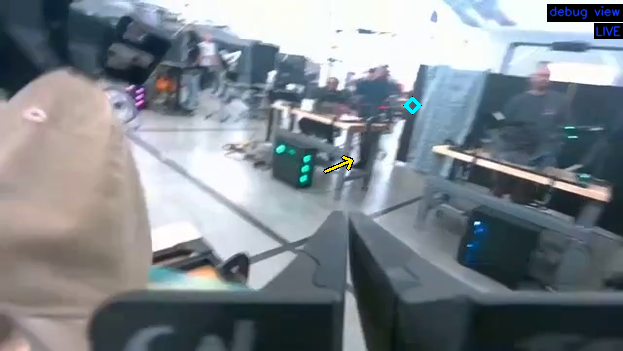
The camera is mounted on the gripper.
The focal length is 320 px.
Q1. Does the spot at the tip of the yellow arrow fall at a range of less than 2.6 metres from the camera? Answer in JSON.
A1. {"answer": false}

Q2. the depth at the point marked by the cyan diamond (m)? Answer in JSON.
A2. {"answer_m": 4.53}

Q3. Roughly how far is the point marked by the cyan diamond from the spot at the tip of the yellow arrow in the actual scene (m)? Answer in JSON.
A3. {"answer_m": 1.33}

